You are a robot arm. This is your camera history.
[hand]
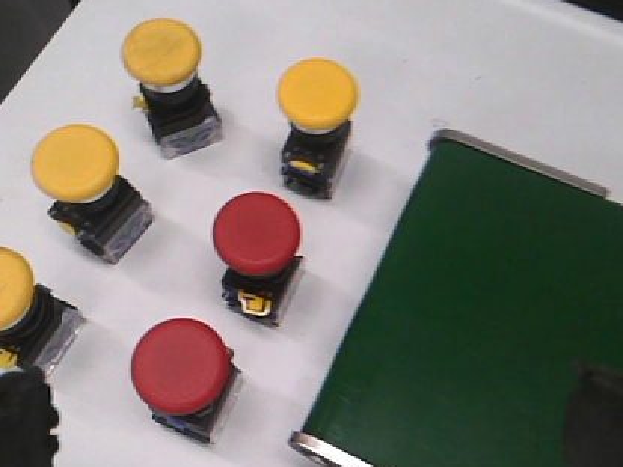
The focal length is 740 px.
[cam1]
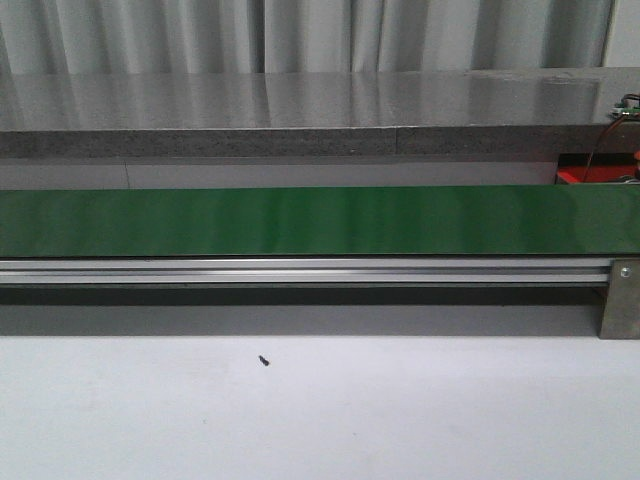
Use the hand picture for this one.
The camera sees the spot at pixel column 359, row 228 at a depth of 0.39m.
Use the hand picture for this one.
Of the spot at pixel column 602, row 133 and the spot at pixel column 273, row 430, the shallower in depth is the spot at pixel column 273, row 430.
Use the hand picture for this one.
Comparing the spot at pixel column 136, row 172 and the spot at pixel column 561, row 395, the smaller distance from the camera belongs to the spot at pixel column 561, row 395.
